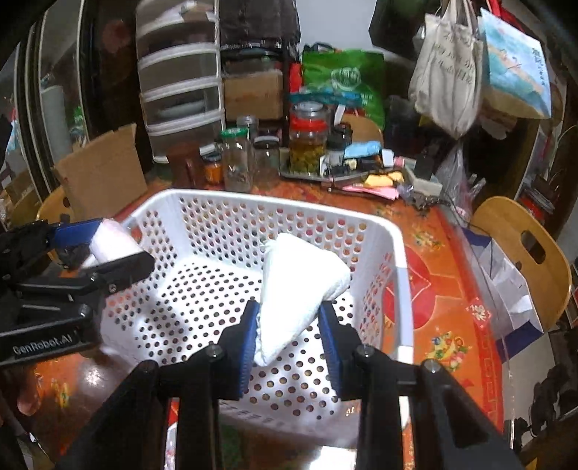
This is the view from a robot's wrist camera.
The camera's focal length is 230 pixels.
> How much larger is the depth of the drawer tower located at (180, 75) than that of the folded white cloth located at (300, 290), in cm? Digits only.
29.2
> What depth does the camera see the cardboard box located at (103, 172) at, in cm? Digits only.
38.7
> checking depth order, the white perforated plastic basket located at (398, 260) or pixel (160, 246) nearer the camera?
white perforated plastic basket located at (398, 260)
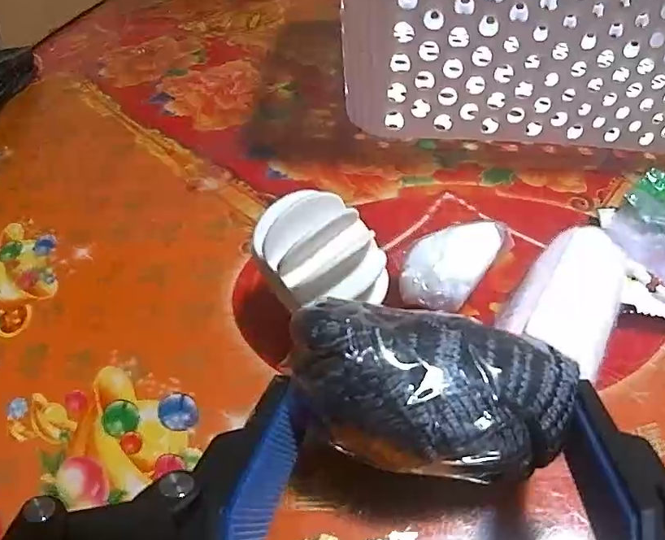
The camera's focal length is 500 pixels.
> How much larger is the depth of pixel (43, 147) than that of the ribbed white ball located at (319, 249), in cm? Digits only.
12.5
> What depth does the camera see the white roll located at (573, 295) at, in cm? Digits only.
13.8
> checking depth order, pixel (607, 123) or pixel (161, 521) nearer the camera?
pixel (161, 521)
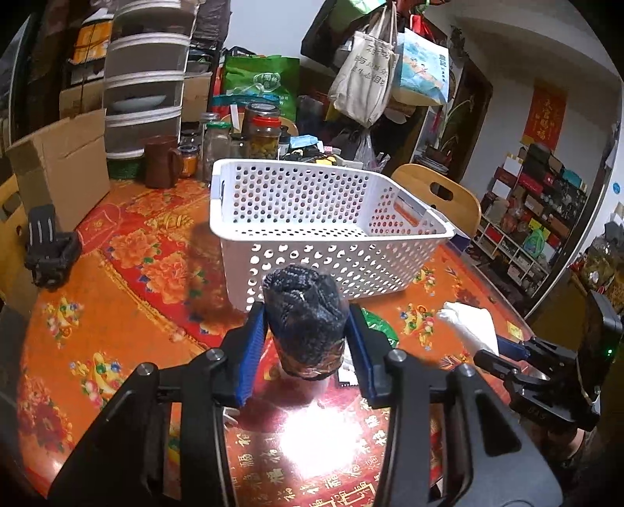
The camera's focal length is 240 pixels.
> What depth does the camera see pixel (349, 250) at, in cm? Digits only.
22.9
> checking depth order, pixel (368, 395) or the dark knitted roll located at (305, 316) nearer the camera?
pixel (368, 395)
